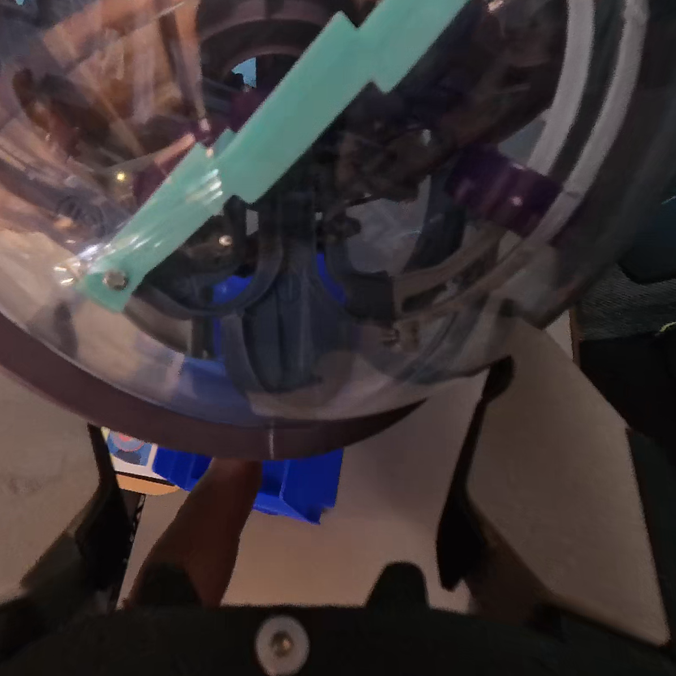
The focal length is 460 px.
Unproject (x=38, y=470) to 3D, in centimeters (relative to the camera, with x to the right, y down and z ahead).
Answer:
(-4.9, 2.2, 6.9)

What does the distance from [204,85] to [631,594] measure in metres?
0.084

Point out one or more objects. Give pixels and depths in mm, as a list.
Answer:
- maze ball (37,78): 52 mm
- blue bin (290,489): 419 mm
- stepped mint-green strip (332,78): 52 mm

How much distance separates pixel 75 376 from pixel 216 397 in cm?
2.2

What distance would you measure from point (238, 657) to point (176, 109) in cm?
6.4

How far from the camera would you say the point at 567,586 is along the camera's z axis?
6.4cm

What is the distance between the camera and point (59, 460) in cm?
7.1

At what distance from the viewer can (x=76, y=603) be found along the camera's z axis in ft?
0.208

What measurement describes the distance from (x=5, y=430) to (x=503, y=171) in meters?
0.092

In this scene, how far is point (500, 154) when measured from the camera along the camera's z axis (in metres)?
0.070

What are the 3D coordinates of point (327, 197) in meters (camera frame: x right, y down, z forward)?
(-0.002, -0.020, 0.064)

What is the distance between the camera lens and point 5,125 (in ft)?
0.174

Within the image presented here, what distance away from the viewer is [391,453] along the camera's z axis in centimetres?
48.1

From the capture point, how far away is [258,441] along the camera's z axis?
8.4cm

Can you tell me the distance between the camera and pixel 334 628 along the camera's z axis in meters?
0.052
